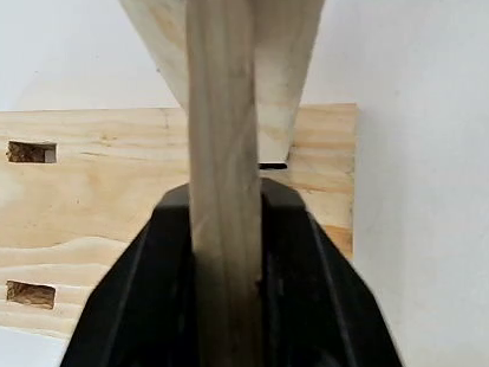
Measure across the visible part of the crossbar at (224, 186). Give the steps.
Physical span: about 1.2 cm
Edges: (188, 189), (259, 185)
Span in the image = sqrt((259 - 188)^2 + (189 - 185)^2) = 71 px
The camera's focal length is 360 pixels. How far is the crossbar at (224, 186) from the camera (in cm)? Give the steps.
Depth = focal length * physical span / span in the image = 360 * 1.2 / 71 = 6.1 cm
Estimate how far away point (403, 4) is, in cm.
18.6
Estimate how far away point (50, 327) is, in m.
0.17
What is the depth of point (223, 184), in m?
0.06
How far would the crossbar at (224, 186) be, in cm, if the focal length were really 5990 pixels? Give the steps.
Depth = focal length * physical span / span in the image = 5990 * 1.2 / 71 = 101.2 cm
